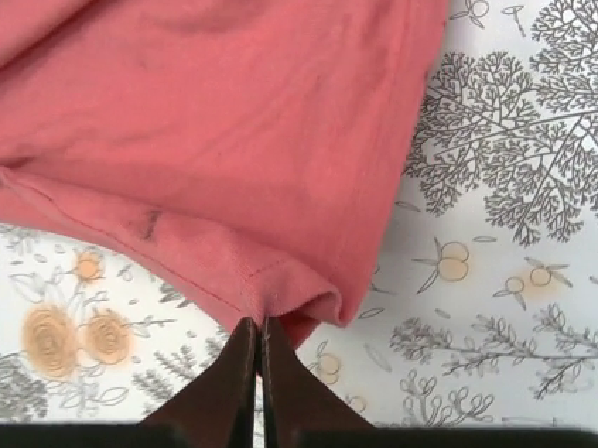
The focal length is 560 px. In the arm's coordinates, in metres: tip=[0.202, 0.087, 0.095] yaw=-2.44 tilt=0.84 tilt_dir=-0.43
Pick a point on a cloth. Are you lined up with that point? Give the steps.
Cloth: at (177, 89)
Going straight down, the gripper lands at: (318, 298)
Gap right in the picture ≈ -0.081 m
Gap up in the picture ≈ 0.080 m
Picture right, in the arm's axes = (cos(yaw), sin(yaw)) = (cos(-2.44), sin(-2.44)) = (-0.764, -0.645)
Picture up, in the arm's axes = (-sin(yaw), cos(yaw)) = (0.645, -0.764)
Move = gap right · picture right + gap up · picture up = -0.081 · (-0.764, -0.645) + 0.080 · (0.645, -0.764) = (0.113, -0.009) m
New position = tip + move = (0.202, 0.087) + (0.113, -0.009) = (0.315, 0.078) m
Distance to move = √(0.113² + (-0.009)²) = 0.113 m
Lined up (within 0.02 m)? 0.113 ≥ 0.02, so no
